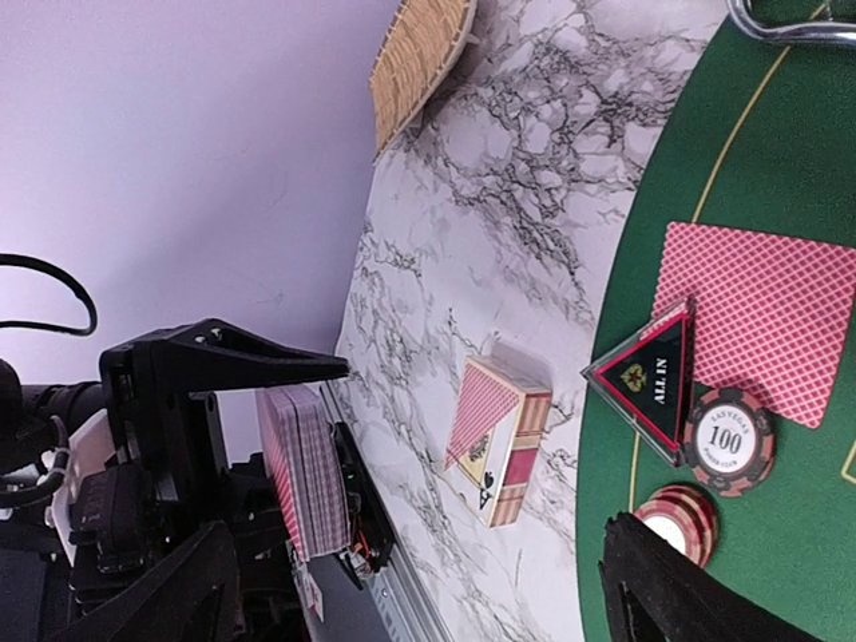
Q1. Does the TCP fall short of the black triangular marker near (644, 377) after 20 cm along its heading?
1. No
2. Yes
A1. 1. No

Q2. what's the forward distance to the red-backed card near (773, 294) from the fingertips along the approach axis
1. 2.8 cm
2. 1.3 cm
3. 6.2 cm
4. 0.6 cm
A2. 3. 6.2 cm

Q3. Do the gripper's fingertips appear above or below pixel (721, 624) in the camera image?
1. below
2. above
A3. 2. above

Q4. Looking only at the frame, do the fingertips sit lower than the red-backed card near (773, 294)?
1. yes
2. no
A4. 1. yes

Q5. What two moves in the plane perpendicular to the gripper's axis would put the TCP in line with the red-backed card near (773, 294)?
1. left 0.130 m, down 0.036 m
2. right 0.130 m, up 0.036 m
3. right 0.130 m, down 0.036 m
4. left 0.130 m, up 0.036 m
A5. 2. right 0.130 m, up 0.036 m

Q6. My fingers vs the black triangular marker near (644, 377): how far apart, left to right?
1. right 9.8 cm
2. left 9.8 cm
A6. 1. right 9.8 cm

